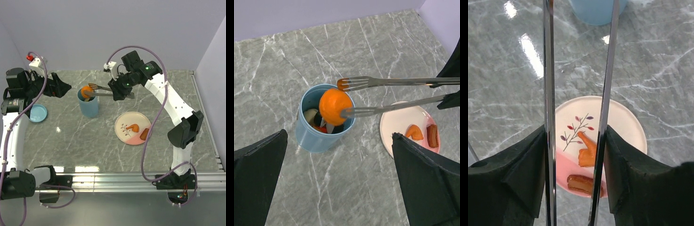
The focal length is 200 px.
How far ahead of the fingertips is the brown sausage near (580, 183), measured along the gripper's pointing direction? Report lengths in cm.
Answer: About 4.9 centimetres.
